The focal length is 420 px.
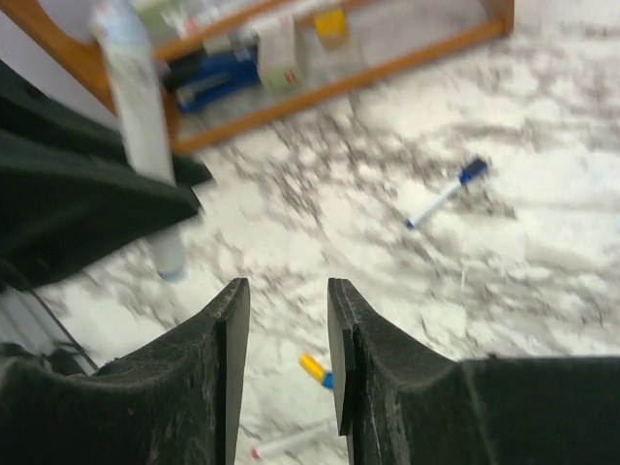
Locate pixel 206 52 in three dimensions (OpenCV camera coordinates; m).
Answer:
(-0.153, -0.266, 0.621)

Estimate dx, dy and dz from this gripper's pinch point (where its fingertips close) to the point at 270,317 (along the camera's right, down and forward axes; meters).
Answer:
(-0.035, 0.071, 0.298)

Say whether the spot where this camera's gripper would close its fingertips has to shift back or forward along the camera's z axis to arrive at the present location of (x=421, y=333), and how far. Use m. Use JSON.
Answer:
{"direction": "forward", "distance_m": 0.232}

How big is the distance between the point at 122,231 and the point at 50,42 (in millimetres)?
402

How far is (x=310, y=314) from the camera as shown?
0.431 metres

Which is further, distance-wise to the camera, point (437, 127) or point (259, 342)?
point (437, 127)

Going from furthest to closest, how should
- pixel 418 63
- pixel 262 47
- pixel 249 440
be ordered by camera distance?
pixel 262 47 → pixel 418 63 → pixel 249 440

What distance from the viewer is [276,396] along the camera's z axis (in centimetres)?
40.3

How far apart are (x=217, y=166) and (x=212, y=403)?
527 millimetres

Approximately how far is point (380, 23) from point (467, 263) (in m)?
0.392

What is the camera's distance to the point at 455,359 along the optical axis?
1.181ft

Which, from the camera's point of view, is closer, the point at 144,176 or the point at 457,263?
the point at 144,176

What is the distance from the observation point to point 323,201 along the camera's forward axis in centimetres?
49.2

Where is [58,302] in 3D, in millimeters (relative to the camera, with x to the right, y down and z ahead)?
(-352, 98, 582)

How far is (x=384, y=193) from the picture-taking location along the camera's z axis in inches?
18.41

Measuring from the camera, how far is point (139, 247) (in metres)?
0.571

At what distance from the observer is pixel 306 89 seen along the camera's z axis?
59.2 cm

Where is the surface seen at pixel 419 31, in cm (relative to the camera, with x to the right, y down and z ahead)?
(14.8, -27.1, 56.6)

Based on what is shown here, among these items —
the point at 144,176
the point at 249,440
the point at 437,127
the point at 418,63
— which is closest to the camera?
the point at 144,176

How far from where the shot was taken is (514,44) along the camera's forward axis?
0.498 m

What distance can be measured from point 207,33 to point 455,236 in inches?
13.57

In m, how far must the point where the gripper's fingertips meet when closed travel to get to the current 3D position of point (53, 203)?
0.097

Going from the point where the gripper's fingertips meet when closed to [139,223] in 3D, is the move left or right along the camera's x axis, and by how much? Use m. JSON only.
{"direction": "left", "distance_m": 0.062}

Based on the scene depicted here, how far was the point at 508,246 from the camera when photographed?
389 millimetres

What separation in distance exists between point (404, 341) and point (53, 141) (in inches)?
6.29

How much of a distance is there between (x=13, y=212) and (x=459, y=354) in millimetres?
335

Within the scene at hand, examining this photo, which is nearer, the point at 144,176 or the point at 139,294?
the point at 144,176
